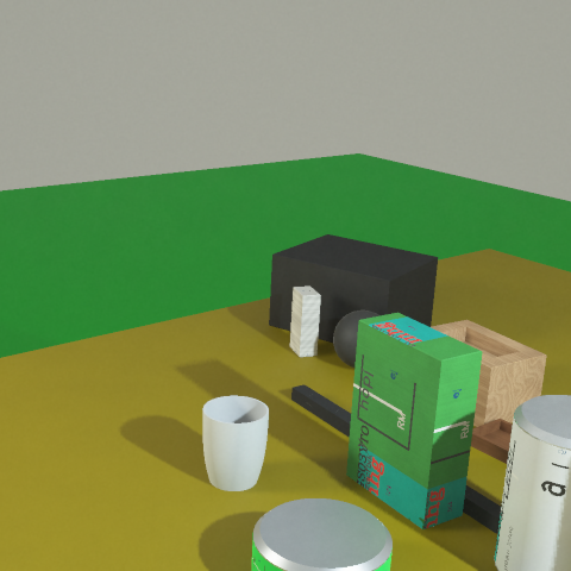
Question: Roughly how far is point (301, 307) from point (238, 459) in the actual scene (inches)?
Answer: 10.8

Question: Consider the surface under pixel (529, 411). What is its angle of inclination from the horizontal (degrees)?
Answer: 1

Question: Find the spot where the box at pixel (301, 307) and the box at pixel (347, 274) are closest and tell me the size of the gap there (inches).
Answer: 0.9

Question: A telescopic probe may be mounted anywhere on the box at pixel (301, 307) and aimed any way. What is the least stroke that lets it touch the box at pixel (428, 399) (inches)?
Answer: 8.7

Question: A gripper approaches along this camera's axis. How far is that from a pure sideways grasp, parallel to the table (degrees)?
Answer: 18

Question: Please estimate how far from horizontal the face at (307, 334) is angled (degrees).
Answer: 90

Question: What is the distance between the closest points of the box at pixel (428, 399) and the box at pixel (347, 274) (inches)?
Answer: 8.9

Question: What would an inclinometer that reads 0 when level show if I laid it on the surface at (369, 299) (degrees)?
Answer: 90

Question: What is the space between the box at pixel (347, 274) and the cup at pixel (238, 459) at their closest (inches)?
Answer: 10.5

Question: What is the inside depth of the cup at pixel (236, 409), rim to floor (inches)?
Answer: 2.1

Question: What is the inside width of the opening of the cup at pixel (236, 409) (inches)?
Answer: 1.8

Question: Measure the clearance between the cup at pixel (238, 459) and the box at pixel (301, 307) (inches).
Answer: 8.9

